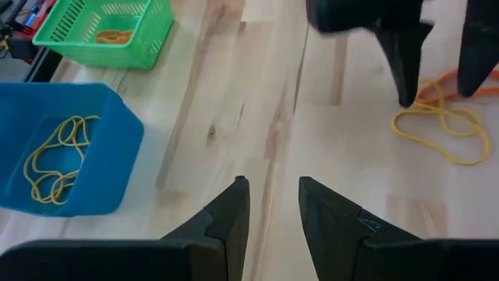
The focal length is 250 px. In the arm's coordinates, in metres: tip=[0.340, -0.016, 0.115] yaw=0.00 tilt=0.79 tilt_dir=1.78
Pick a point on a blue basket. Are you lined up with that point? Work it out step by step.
Blue basket: pixel (37, 104)
Spot straight below the gripper: (293, 221)
Gap right in the image ≈ -0.299 m
Gap up in the image ≈ 0.143 m
Image right, in the arm's axes = (cos(yaw), sin(yaw)) = (cos(0.00), sin(0.00)) = (1.000, 0.000)
Image up, in the arm's axes = (-sin(yaw), cos(yaw)) = (0.000, 1.000)
Move = gap right × image right + gap up × image up = -0.299 × (1.000, 0.000) + 0.143 × (0.000, 1.000) = (-0.299, 0.143) m
New position = tip + move = (0.340, -0.016) + (-0.299, 0.143) = (0.041, 0.127) m
Length of the move = √((-0.299)² + 0.143²) = 0.331 m
Lined up (within 0.02 m)? 0.331 ≥ 0.02, so no
